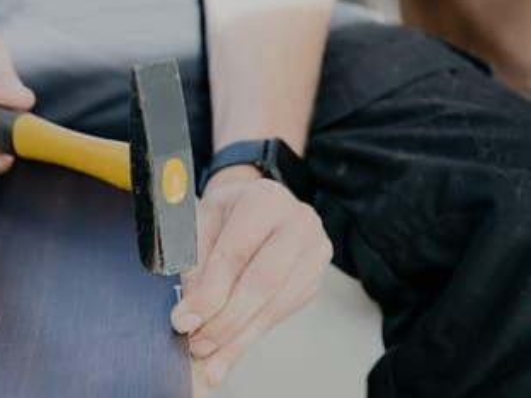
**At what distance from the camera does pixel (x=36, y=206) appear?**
86.9 cm

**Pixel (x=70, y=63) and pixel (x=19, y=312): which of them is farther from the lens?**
pixel (x=70, y=63)

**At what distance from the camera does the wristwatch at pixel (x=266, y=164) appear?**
83.0 cm

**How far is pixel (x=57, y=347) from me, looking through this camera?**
74.4 cm

